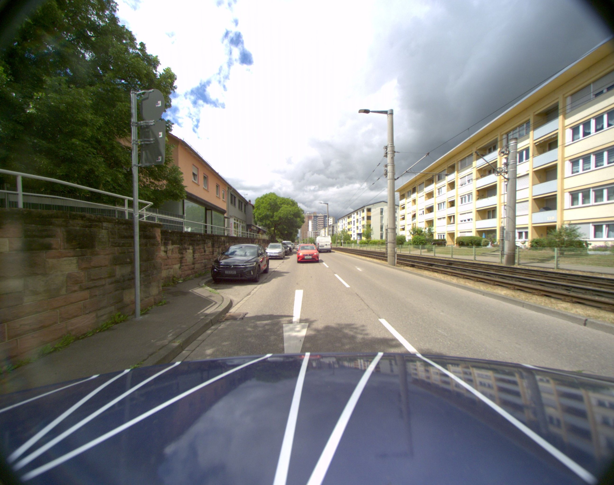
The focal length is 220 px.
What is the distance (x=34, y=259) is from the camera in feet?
8.65

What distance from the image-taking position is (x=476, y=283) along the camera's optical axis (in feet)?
28.0

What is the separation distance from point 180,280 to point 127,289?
13.6ft

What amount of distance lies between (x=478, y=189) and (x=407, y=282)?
27936 mm

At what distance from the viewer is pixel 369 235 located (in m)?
65.5

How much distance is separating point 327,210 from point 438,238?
20.9 meters

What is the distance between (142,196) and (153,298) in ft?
21.2

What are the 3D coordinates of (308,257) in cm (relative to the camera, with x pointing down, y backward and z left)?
(92, -1600, 2)

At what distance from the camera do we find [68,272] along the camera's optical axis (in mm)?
3022

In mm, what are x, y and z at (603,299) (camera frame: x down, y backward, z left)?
(1538, -6116, -8376)

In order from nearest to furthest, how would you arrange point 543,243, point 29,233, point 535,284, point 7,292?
point 7,292 < point 29,233 < point 535,284 < point 543,243

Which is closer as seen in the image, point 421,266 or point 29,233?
point 29,233

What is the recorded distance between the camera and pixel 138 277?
4.30 meters

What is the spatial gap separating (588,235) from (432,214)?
23506 mm

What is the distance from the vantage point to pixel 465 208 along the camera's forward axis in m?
30.6

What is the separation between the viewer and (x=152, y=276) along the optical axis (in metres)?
4.73

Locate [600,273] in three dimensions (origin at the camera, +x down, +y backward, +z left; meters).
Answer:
(1.25, -9.58, -12.97)

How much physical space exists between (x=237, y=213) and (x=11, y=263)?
27266 millimetres

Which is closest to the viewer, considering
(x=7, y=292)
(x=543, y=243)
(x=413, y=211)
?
(x=7, y=292)

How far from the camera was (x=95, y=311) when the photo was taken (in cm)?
341

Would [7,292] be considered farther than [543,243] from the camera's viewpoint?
No

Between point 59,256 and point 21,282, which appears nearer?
point 21,282

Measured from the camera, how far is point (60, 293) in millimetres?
2930
